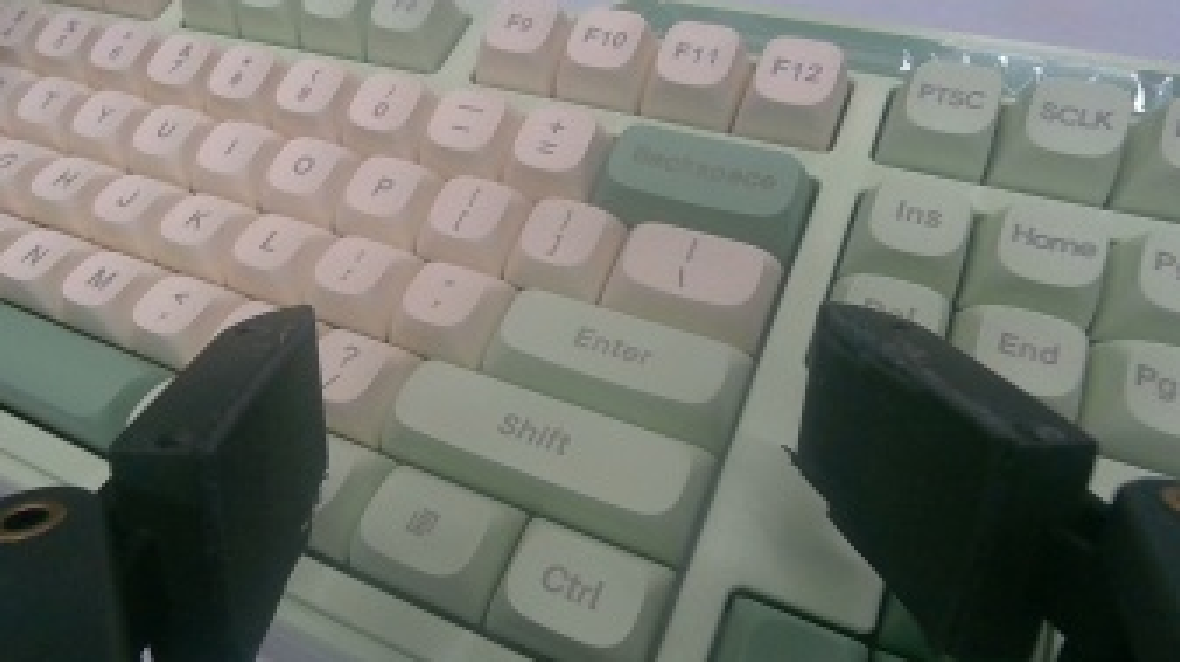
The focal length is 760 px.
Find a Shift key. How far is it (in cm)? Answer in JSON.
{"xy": [579, 467], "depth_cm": 11.1}
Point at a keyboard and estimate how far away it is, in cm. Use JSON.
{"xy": [565, 197], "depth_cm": 14.2}
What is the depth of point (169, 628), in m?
0.069
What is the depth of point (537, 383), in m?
0.124
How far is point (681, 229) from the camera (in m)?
0.130
